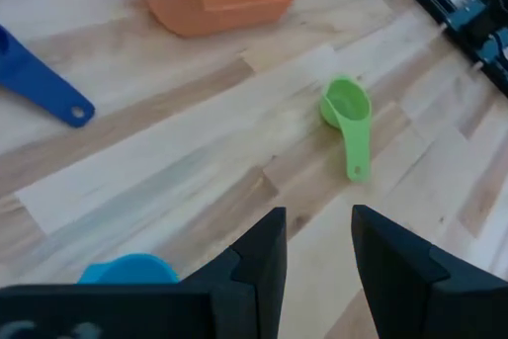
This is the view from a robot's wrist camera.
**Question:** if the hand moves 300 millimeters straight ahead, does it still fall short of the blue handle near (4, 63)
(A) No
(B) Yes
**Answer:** A

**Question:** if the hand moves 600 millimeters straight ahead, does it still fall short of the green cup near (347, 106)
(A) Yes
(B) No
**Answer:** B

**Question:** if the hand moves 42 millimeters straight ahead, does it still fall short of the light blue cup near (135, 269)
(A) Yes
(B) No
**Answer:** A

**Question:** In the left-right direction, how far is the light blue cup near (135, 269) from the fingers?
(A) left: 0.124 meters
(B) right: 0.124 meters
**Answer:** A

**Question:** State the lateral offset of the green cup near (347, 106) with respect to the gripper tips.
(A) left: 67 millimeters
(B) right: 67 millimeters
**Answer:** B

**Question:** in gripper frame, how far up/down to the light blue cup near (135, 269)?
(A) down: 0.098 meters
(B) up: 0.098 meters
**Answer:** A

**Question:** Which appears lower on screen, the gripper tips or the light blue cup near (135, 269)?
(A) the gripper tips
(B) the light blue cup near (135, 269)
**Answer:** B

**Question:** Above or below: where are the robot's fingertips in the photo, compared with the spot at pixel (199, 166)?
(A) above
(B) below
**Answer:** B

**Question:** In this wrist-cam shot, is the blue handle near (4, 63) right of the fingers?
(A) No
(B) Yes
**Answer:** A

